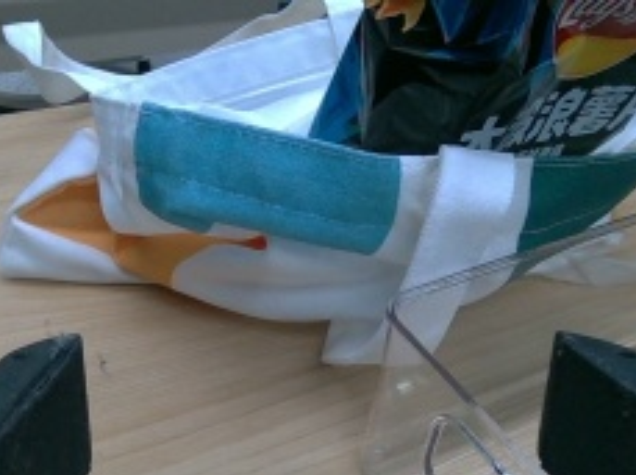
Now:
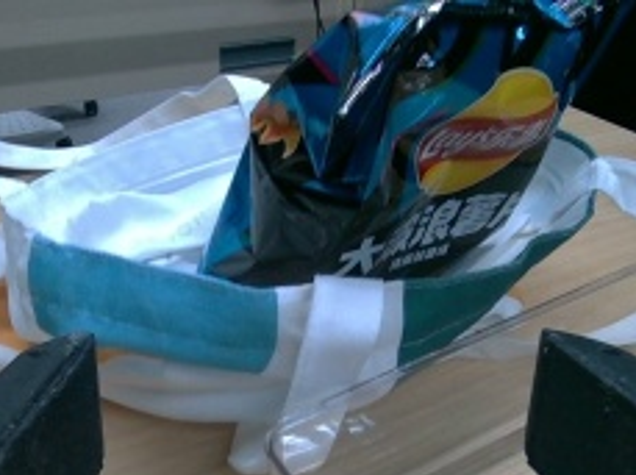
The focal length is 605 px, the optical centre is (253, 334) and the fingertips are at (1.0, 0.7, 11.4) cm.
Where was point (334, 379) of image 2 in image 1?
[458, 255]
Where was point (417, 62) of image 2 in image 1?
out of view
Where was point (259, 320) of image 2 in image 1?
[380, 191]
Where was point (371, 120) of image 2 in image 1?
out of view
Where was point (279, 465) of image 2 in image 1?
[402, 329]
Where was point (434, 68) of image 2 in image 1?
out of view
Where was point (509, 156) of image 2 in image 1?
out of view
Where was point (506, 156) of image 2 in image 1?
out of view
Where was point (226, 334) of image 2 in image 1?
[342, 207]
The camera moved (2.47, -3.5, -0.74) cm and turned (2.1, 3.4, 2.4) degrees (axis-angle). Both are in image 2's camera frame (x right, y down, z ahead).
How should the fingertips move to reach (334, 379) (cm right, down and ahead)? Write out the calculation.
In image 1: (458, 255)
Lens distortion: small
Corrected for the turn = (458, 255) rotated by (-2.1, -3.4, -2.4) degrees = (415, 271)
Disparity in y = 271 − 379 = -108 px
Pixels from centre = 271 − 334 = -63 px
Depth = (focal length × move down − pixels from centre × move ahead) / disparity = (605 × (-3.5) − (-63) × (-0.74)) / (-108) = (-2117.5 − 46.62) / (-108) = -2164.12 / (-108) = 20.0 cm
Right of the camera = (x − centre x) × depth / focal length = (334 − 253) × 20.0 / 605 = 2.7 cm
Down from the camera = (y − centre y) × depth / focal length = (379 − 334) × 20.0 / 605 = 1.5 cm
Offset = (right, down, depth) − fingertips = (2.7, 1.5, 20.0) − (1.0, 0.7, 11.4) = (1.7, 0.8, 8.6) cm
Between the fingers? no
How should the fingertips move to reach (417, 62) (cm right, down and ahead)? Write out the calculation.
In image 1: out of view, so can't triangulate
Depth by eye ≈ 17.7 cm
Right of the camera = (x − centre x) × depth / focal length = (417 − 253) × 17.7 / 605 = 4.8 cm
Down from the camera = (y − centre y) × depth / focal length = (62 − 334) × 17.7 / 605 = -8.0 cm
Offset = (right, down, depth) − fingertips = (4.8, -8.0, 17.7) − (1.0, 0.7, 11.4) = (3.8, -8.7, 6.3) cm
Between the fingers? no
